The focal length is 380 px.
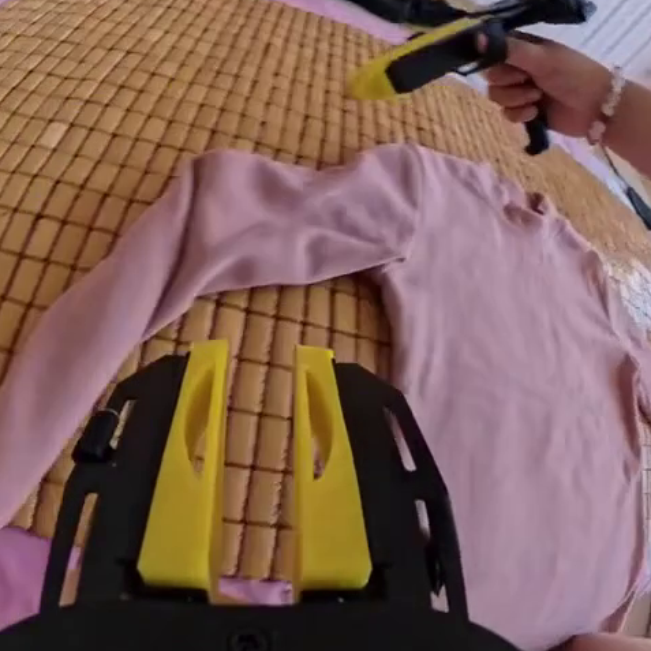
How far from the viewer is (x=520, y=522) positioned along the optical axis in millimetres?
304

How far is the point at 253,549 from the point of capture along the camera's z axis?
217 millimetres

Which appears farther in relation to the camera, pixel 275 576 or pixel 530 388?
pixel 530 388

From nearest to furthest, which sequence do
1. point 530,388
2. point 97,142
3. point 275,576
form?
point 275,576, point 97,142, point 530,388

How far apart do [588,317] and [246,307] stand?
465 mm

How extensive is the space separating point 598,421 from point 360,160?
41.0cm

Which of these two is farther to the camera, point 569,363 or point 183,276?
point 569,363

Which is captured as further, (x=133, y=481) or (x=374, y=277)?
(x=374, y=277)

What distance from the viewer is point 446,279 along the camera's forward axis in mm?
359

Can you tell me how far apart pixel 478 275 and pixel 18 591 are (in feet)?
1.548

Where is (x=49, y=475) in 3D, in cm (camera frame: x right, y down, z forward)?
(-16.6, 9.2, 18.2)

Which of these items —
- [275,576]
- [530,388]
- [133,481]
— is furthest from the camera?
[530,388]

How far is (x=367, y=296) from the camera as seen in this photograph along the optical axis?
0.323 m

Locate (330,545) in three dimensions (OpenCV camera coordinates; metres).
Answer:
(0.002, 0.041, 0.065)

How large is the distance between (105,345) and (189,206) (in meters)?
0.121

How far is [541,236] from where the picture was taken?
18.42 inches

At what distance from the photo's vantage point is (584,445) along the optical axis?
0.378m

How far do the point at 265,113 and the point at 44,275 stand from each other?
0.277 m

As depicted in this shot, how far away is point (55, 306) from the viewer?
8.24 inches

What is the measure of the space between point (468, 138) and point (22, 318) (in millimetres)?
602

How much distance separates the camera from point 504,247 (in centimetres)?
42.9

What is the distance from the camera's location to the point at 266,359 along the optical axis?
0.878 feet

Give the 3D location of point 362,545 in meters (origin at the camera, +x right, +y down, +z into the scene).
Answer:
(0.008, 0.041, 0.065)
